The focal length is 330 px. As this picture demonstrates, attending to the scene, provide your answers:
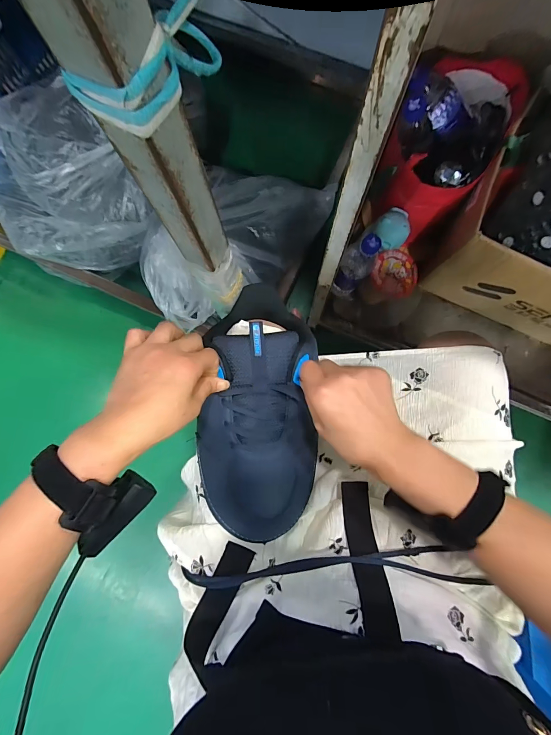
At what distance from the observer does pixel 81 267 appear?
0.815 meters

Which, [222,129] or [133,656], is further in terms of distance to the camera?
[222,129]

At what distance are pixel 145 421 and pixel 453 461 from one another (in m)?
0.259

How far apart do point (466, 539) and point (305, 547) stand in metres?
0.172

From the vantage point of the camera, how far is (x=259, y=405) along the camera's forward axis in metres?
0.363

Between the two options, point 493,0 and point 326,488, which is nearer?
point 326,488

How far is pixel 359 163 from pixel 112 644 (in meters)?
1.037

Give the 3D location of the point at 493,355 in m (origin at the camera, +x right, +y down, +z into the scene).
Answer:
(0.265, -0.014, 0.404)

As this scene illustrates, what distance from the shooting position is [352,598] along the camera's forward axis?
12.59 inches

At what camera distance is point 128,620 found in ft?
2.583

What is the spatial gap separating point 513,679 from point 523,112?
0.737 m

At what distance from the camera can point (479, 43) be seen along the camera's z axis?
0.566 meters

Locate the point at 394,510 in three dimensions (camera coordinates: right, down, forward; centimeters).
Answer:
(13.5, 16.2, 37.8)

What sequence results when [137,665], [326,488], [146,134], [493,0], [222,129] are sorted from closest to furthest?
[146,134]
[326,488]
[493,0]
[137,665]
[222,129]

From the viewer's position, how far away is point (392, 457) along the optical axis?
0.916 feet

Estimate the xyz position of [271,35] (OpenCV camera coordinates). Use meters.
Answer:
(-0.011, -0.881, 0.884)

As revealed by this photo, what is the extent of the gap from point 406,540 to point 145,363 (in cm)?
32.8

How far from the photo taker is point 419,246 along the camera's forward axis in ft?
2.539

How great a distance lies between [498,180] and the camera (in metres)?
0.645

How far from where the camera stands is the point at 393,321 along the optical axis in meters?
0.787

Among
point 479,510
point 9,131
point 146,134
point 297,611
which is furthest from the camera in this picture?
point 9,131

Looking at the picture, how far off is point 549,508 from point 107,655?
110.0cm

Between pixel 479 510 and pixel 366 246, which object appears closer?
pixel 479 510
